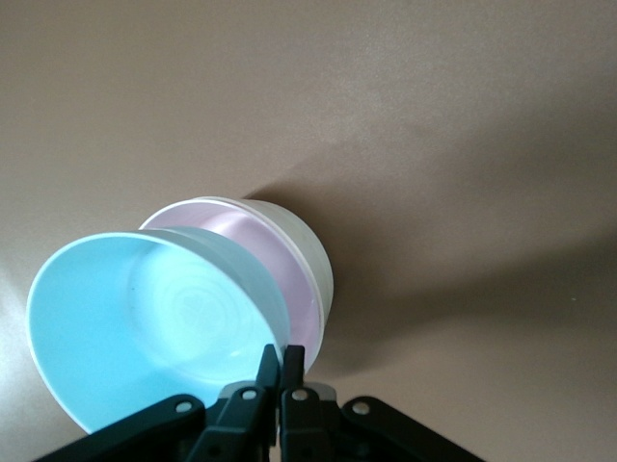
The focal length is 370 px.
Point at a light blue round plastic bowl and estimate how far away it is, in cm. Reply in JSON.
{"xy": [145, 317], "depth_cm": 19.4}
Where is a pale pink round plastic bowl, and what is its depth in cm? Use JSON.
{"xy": [281, 241], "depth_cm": 19.8}
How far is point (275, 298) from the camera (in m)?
0.158
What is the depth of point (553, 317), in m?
0.184
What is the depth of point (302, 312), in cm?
20.9
